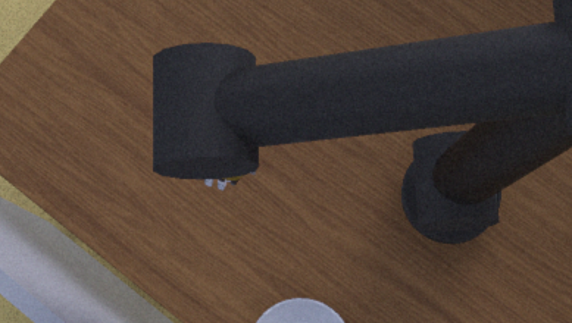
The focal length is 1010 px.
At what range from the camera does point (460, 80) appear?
0.887 m

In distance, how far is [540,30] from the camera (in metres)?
0.872

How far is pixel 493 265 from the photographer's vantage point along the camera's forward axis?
57.19 inches

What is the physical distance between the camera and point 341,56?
3.140 feet

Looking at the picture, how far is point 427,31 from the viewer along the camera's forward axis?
5.037 ft

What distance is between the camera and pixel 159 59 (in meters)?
1.024

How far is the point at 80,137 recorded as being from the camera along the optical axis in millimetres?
1543
